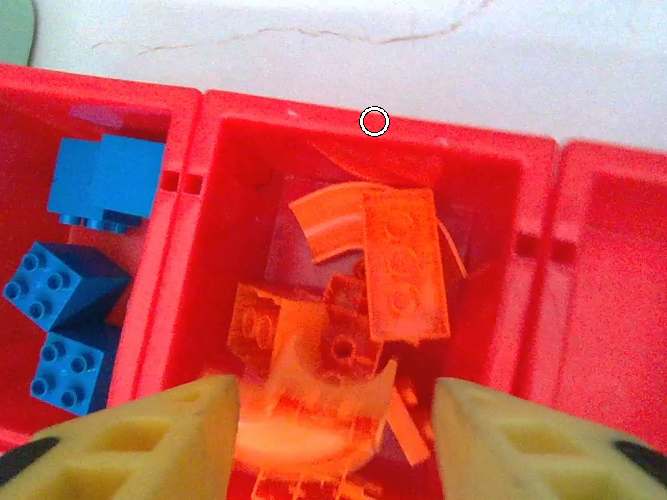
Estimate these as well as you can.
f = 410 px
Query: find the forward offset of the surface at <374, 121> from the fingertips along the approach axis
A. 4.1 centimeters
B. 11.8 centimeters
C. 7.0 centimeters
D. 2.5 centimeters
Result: C. 7.0 centimeters
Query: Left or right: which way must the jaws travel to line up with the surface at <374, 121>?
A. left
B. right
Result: B. right
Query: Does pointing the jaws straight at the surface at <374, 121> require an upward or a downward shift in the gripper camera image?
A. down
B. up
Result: B. up
